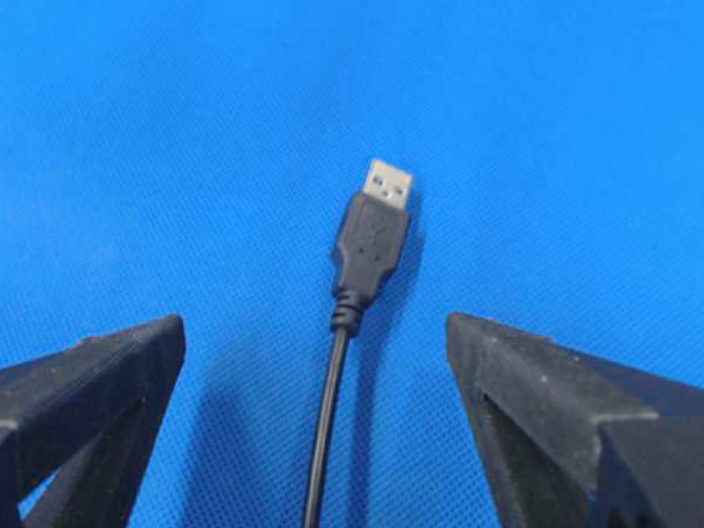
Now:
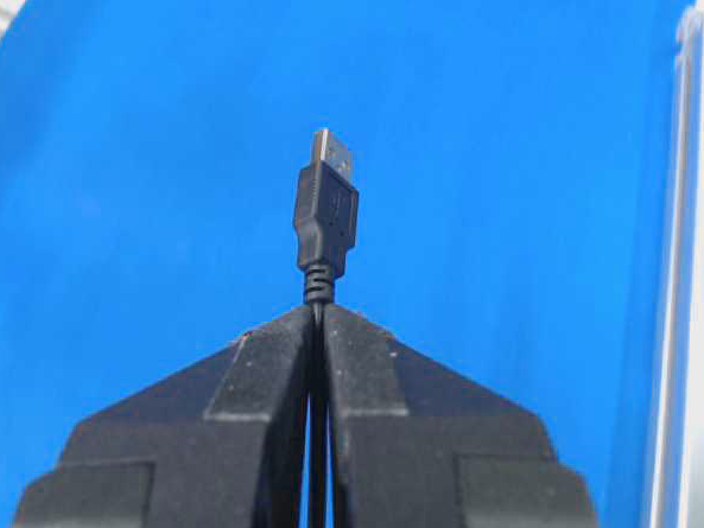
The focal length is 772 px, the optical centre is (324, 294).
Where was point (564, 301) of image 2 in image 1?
[634, 291]
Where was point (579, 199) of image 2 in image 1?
[641, 147]
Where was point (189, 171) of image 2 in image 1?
[101, 139]
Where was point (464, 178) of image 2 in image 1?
[479, 127]
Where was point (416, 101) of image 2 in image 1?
[407, 30]
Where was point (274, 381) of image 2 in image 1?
on the gripper
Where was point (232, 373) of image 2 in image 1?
on the gripper
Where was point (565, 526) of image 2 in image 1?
out of view
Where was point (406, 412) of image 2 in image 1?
on the gripper
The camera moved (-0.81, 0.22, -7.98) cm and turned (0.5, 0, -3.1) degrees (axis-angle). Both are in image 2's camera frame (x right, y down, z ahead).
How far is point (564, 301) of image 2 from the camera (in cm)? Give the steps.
Match in image 1: (634, 291)
Lens distortion: small
With the camera's turn undone = (634, 291) rotated by (-0.5, 0, 3.1) degrees = (634, 315)
Shift in x = 634 − 564 = 70 px
Pixels from centre = 634 − 324 = 310 px
Depth = (focal length × move right − pixels from centre × move ahead) / shift = (772 × (-0.81) − 310 × (-7.98)) / 70 = (-625.32 − (-2473.8)) / 70 = 1848.48 / 70 = 26.4 cm
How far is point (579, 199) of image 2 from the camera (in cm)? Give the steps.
Match in image 1: (641, 147)
Lens distortion: small
With the camera's turn undone = (641, 147) rotated by (-0.5, 0, 3.1) degrees = (648, 171)
Shift in x = 648 − 579 = 69 px
Pixels from centre = 648 − 324 = 324 px
Depth = (focal length × move right − pixels from centre × move ahead) / shift = (772 × (-0.81) − 324 × (-7.98)) / 69 = (-625.32 − (-2585.52)) / 69 = 1960.2 / 69 = 28.4 cm
